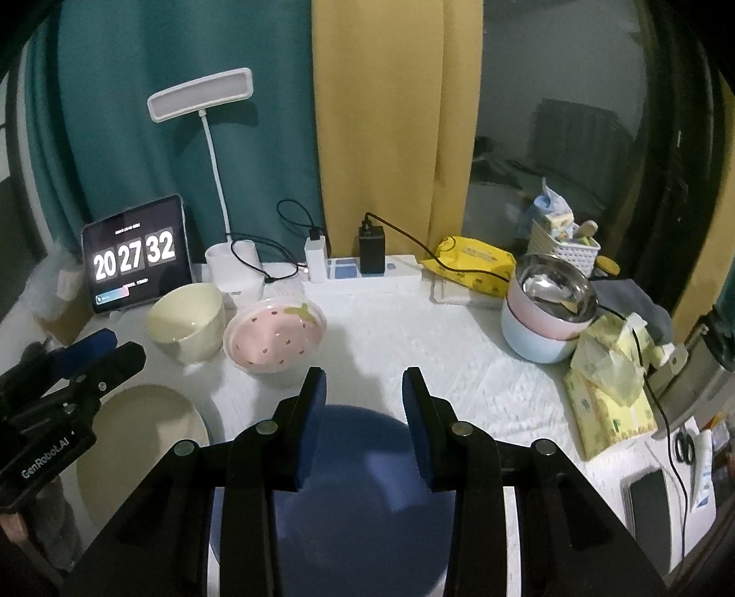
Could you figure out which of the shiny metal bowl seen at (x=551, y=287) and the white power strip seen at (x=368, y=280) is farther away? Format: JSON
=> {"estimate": "white power strip"}
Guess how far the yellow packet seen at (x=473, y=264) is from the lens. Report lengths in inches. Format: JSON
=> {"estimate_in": 15.3}
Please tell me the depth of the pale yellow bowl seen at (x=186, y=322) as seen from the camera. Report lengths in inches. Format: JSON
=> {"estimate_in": 14.4}
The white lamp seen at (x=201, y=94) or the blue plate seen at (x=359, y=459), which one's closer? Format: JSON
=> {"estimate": "blue plate"}
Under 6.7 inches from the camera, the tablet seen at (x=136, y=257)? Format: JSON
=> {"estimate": false}
